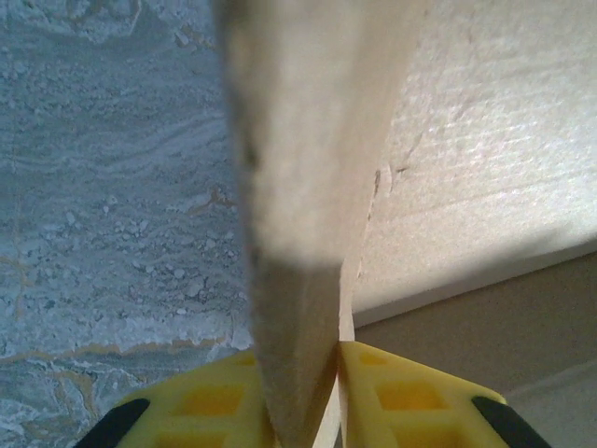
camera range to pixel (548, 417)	15.9 cm
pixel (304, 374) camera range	6.6 cm
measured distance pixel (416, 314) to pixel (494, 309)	3.6 cm
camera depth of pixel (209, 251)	12.7 cm
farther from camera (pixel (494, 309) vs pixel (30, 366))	pixel (494, 309)
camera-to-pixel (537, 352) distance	15.7 cm
